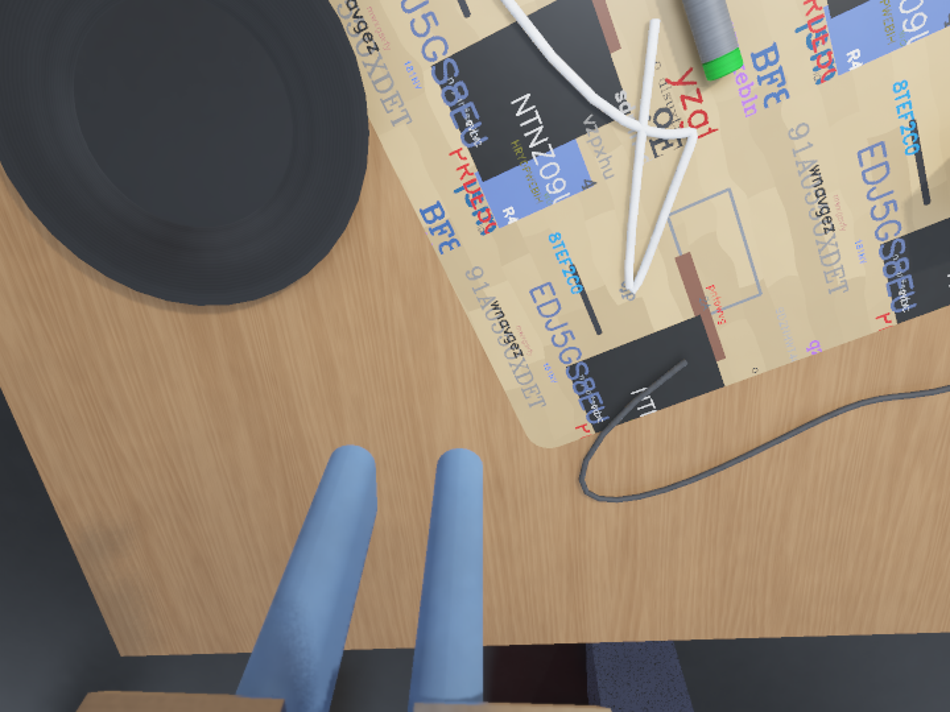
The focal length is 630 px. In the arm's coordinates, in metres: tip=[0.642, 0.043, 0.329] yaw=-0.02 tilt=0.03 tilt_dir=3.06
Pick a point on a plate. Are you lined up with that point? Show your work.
Plate: pixel (185, 137)
Spot straight below the gripper: (480, 183)
Gap right in the image: about -0.171 m
Gap up in the image: about 0.020 m
Image right, in the arm's axes = (cos(yaw), sin(yaw)) = (cos(-0.02), sin(-0.02)) = (1.000, -0.020)
Image up, in the arm's axes = (-sin(yaw), cos(yaw)) = (0.020, 1.000)
Move = gap right * image right + gap up * image up = -0.171 * (1.000, -0.020) + 0.020 * (0.020, 1.000) = (-0.171, 0.023) m
Target = tip + move = (0.642, 0.043) + (-0.171, 0.023) = (0.471, 0.066) m
Distance to move = sqrt((-0.171)^2 + 0.023^2) = 0.173 m
Lined up (within 0.02 m)? 0.173 >= 0.02, so no
